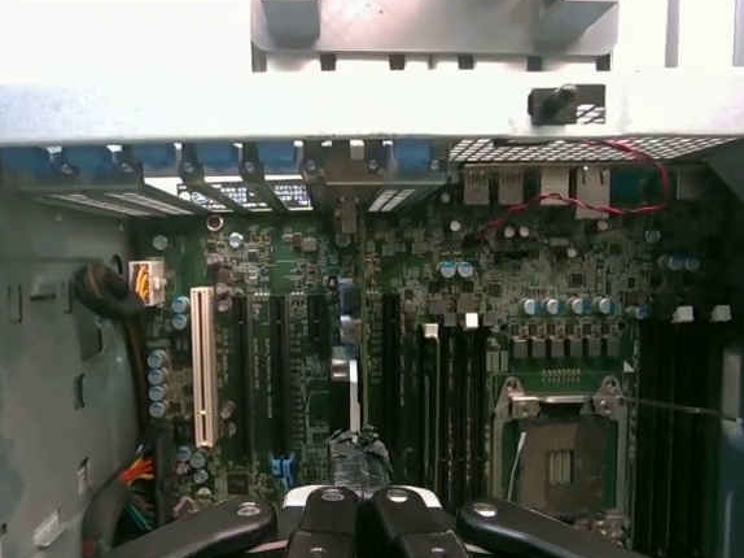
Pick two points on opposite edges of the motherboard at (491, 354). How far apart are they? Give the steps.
True span ≈ 31.4 cm
Opposite edges: (146, 334), (707, 367)
Apparent span = sqrt((707 - 146)^2 + (367 - 334)^2) = 562 px
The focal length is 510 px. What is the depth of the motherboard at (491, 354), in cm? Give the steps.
Depth = focal length * true span / apparent span = 510 * 31.4 / 562 = 28.5 cm
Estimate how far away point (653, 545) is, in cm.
28.8
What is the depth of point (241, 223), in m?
0.280
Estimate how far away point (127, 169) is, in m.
0.169
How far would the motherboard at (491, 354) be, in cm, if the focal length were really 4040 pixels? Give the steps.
Depth = focal length * true span / apparent span = 4040 * 31.4 / 562 = 225.7 cm
